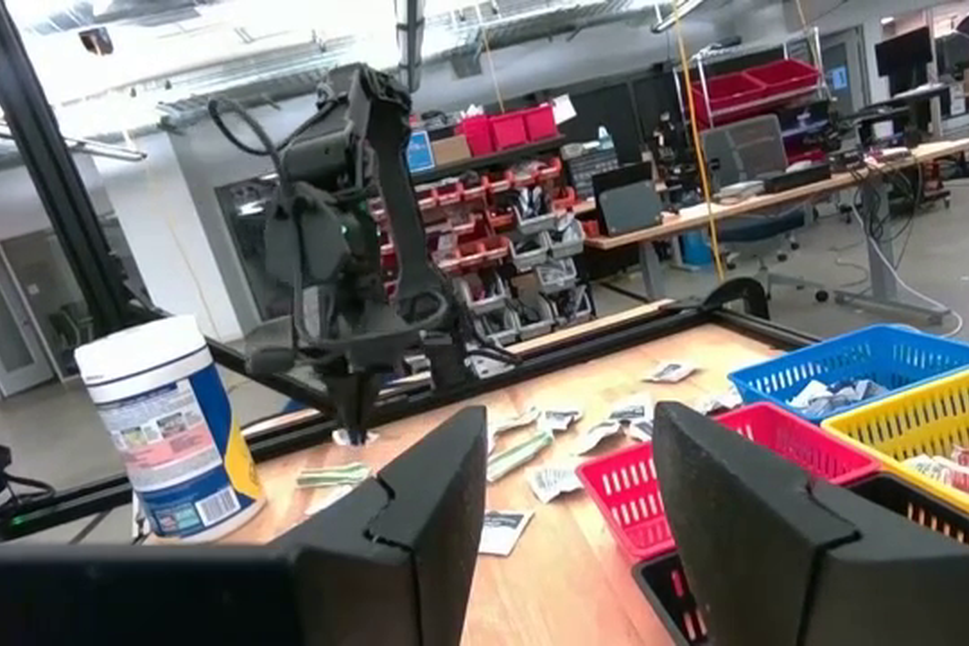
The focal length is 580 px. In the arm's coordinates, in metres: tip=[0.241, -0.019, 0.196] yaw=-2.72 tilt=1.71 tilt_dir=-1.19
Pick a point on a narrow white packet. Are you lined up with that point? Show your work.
Narrow white packet: pixel (503, 523)
Where the gripper would land, going straight down: below the picture
Error right in the picture ≈ -0.072 m
Error up in the picture ≈ 0.311 m
Picture right, in the arm's axes = (cos(yaw), sin(yaw)) = (cos(-2.72), sin(-2.72)) = (-0.912, -0.409)
Picture up, in the arm's axes = (-sin(yaw), cos(yaw)) = (0.409, -0.912)
Move = error right * picture right + error up * picture up = -0.072 * (-0.912, -0.409) + 0.311 * (0.409, -0.912) = (0.193, -0.254) m
Goal = tip + move = (0.241, -0.019) + (0.193, -0.254) = (0.434, -0.273) m
Length of the move = sqrt(0.193^2 + (-0.254)^2) = 0.319 m
Lined up (within 0.02 m)? 0.319 >= 0.02, so no
